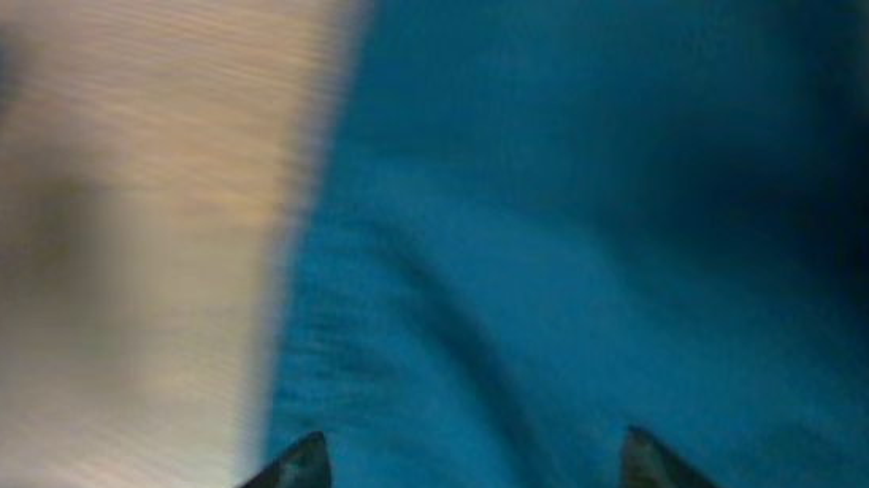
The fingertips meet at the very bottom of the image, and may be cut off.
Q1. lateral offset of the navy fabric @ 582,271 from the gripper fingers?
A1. right: 2.2 inches

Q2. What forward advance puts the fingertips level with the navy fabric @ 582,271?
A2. approx. 6.9 inches

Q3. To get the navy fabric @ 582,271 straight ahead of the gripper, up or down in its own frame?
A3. down

